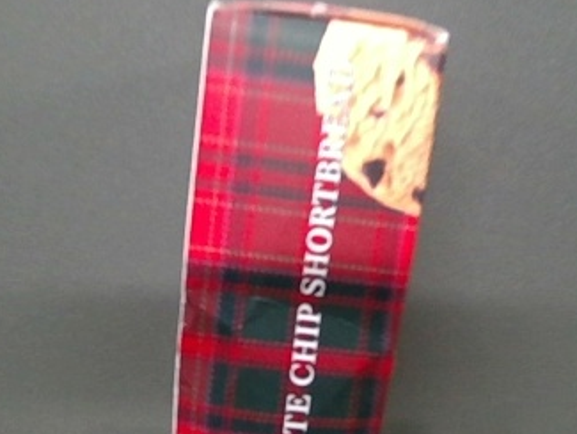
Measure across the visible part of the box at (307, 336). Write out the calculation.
Real size ≈ 4.7 cm
Edge pixels: (179, 323), (396, 346)
Size in pixels = √((396 - 179)² + (346 - 323)²) = 218 px
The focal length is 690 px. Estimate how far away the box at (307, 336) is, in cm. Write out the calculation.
Depth = focal length × real size / size in pixels = 690 × 4.7 / 218 = 14.9 cm
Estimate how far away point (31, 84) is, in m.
0.20
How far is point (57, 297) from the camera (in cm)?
21.2
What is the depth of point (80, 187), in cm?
20.6
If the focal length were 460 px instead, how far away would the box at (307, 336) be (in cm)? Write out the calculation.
Depth = focal length × real size / size in pixels = 460 × 4.7 / 218 = 9.9 cm
